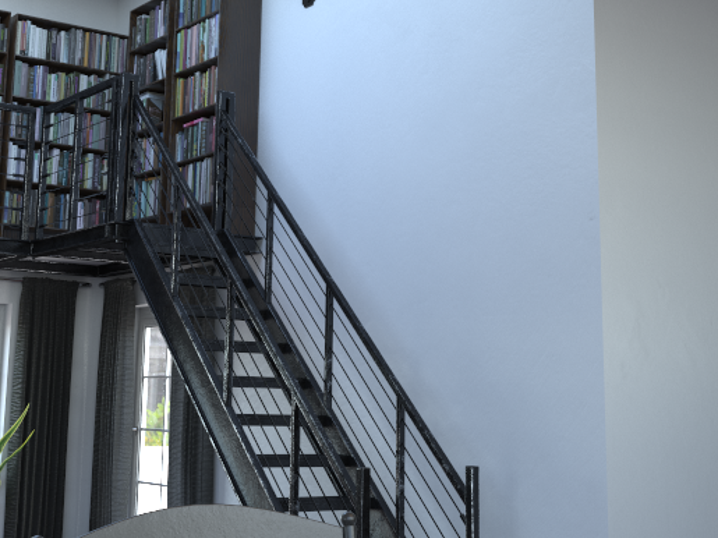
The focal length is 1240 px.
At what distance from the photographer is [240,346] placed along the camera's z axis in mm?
6187

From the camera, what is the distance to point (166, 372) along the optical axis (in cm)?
816

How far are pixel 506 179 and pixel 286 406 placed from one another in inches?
78.3

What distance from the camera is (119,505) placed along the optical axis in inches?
317

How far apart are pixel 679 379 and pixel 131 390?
401cm

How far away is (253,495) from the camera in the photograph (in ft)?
17.9

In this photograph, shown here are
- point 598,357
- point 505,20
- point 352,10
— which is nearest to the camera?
point 598,357

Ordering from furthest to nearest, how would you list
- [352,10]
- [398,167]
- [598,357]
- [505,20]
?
[352,10] → [398,167] → [505,20] → [598,357]

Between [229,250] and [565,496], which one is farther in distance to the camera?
[229,250]

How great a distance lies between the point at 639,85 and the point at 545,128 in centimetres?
44

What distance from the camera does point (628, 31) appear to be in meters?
5.32

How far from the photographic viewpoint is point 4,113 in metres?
8.18

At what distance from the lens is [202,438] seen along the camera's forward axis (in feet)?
24.0

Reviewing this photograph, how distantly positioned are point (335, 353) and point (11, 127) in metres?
3.08

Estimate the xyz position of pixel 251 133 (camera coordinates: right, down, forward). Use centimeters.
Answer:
(-63, -80, 722)

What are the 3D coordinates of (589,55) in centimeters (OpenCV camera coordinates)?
(97, -90, 520)

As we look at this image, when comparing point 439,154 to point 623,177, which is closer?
point 623,177

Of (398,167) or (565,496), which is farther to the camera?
(398,167)

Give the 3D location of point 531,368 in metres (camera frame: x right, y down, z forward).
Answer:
(0.73, 0.42, 5.36)

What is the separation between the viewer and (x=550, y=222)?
5.33 meters

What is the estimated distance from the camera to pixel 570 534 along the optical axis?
202 inches

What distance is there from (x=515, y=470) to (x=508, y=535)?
28 cm

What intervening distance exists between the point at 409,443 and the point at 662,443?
125 cm
